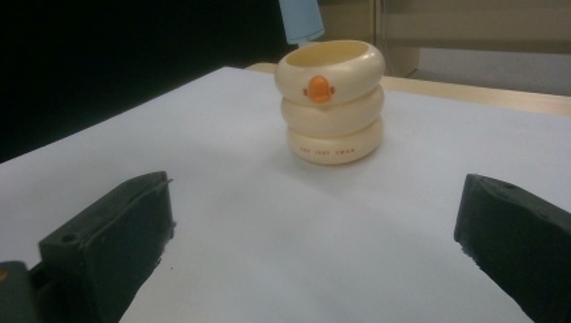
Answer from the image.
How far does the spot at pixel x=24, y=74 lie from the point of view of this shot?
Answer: Roughly 57.8 cm from the viewpoint.
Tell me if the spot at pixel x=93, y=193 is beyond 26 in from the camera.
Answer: no
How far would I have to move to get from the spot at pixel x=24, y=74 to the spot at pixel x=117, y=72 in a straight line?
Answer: Approximately 16.7 cm.
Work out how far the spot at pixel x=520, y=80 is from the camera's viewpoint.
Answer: 179.6 cm.
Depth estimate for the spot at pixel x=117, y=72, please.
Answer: Roughly 68.4 cm.
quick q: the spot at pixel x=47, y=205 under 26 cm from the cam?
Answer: no
